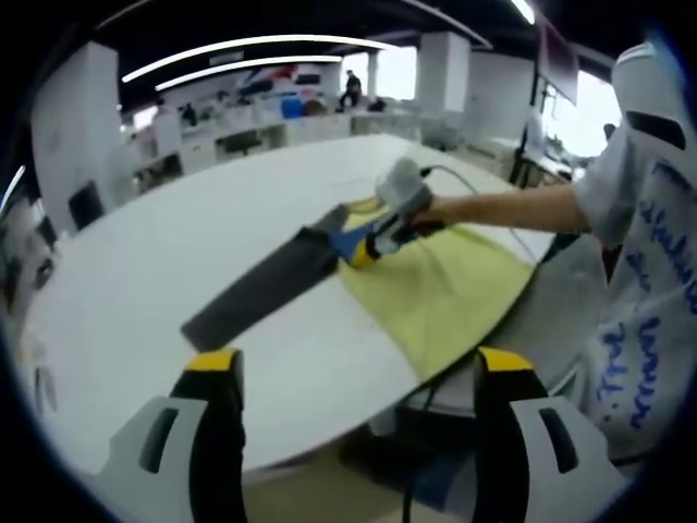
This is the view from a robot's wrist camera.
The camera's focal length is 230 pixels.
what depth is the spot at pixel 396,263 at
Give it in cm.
42.8 centimetres
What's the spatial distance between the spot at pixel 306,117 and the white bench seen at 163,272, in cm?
244.0 centimetres
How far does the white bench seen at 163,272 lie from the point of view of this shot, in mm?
380 millimetres
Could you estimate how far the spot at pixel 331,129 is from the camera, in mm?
2385 millimetres
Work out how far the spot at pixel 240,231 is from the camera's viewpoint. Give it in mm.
500 millimetres
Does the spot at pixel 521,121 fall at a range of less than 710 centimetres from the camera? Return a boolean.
true
